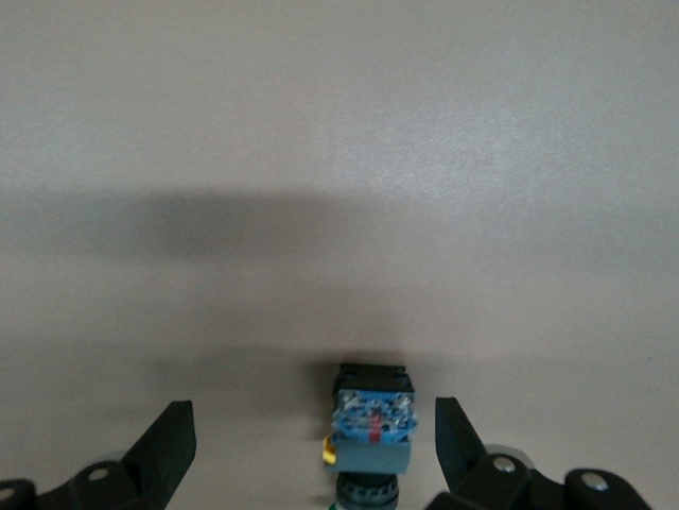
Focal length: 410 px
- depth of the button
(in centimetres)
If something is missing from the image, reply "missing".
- It's about 17.5 centimeters away.
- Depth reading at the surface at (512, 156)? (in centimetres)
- 18.0 centimeters, roughly.
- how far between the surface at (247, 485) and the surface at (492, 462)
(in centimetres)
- 14.9 centimeters or so.
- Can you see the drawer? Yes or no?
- No
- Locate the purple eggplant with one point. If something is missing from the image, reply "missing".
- missing
